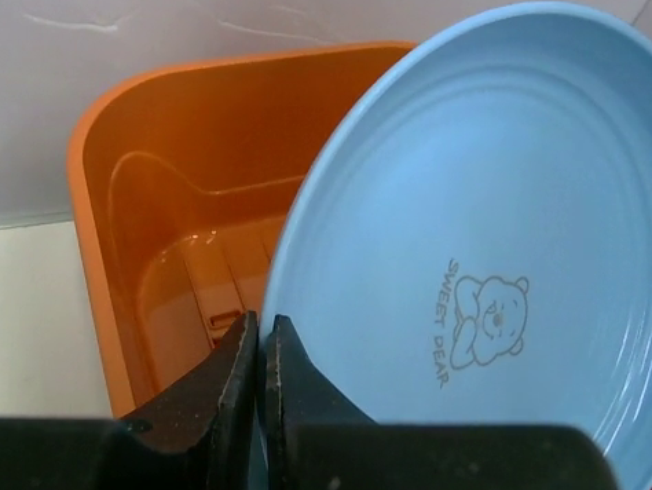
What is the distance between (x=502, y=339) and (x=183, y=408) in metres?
0.13

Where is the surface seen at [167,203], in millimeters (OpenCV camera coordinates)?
(-110, -29, 366)

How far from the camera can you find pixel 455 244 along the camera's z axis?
0.17 meters

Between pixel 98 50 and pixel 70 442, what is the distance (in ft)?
1.32

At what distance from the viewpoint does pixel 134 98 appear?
296 millimetres

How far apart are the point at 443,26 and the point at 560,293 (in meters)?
0.33

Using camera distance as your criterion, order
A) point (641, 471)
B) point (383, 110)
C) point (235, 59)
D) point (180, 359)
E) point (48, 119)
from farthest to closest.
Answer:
point (48, 119), point (180, 359), point (235, 59), point (641, 471), point (383, 110)

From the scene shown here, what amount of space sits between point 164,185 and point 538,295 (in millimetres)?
252

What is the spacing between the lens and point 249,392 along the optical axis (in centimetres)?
9.0

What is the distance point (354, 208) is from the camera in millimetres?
150

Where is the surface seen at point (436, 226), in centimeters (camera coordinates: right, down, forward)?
(3.3, -0.6, 16.7)

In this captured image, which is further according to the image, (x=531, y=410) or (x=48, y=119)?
(x=48, y=119)

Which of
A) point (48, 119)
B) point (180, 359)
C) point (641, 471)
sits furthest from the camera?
point (48, 119)

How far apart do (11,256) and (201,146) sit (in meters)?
0.18

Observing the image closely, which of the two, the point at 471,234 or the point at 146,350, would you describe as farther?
the point at 146,350

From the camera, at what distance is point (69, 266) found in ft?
1.32

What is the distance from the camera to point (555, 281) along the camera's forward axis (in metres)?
0.19

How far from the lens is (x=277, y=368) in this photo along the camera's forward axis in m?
0.10

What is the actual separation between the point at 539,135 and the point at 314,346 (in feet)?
0.33

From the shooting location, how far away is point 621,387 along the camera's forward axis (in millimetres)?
206

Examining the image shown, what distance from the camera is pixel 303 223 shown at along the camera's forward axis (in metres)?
0.14

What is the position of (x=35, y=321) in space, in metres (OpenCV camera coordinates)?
(-0.210, 0.055, 0.371)

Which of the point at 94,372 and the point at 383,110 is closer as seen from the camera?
the point at 383,110
